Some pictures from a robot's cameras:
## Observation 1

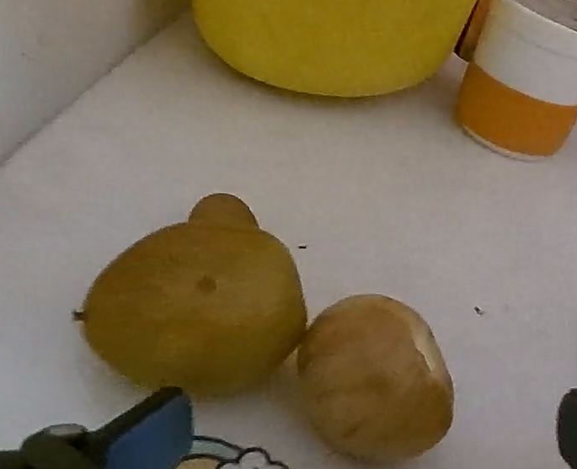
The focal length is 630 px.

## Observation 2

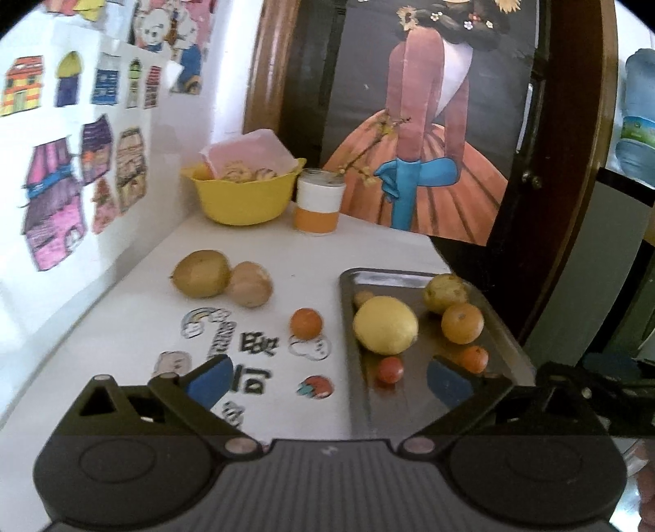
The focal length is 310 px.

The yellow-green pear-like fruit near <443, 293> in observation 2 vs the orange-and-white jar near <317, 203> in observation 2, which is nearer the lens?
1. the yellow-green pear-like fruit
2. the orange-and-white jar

1. the yellow-green pear-like fruit

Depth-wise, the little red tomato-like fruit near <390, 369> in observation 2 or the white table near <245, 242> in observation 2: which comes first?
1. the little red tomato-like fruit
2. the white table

1. the little red tomato-like fruit

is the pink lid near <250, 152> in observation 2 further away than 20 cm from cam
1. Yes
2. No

1. Yes

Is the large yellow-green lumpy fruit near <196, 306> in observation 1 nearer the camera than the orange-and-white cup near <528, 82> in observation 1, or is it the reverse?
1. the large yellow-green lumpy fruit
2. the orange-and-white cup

1. the large yellow-green lumpy fruit

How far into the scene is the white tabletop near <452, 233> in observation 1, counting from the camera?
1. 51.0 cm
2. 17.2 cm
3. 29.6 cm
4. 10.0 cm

3. 29.6 cm

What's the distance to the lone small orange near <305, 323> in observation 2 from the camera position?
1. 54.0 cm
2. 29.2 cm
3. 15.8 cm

2. 29.2 cm

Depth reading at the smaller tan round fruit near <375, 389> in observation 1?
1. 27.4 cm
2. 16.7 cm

2. 16.7 cm

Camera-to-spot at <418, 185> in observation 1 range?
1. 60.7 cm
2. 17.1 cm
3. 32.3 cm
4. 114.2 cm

3. 32.3 cm

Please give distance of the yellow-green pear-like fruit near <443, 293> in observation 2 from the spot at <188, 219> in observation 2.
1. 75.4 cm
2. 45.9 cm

2. 45.9 cm

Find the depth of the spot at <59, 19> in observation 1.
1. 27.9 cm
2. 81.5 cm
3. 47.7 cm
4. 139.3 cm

1. 27.9 cm

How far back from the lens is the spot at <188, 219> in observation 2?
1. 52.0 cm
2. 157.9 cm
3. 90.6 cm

1. 52.0 cm

